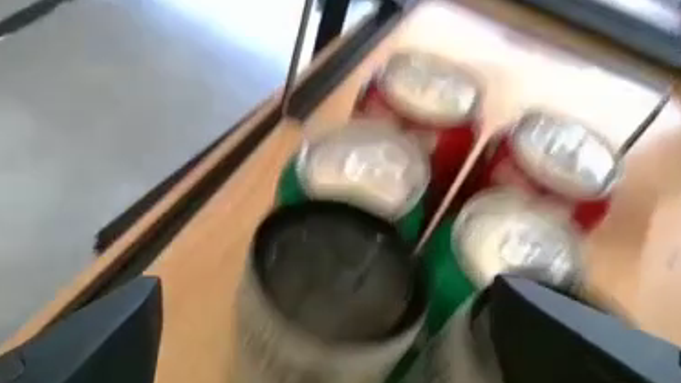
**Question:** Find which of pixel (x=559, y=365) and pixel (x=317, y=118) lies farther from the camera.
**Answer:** pixel (x=317, y=118)

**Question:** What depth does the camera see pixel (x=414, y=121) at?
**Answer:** about 28.2 cm

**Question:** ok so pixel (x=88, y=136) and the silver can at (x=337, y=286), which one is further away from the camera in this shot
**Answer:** pixel (x=88, y=136)

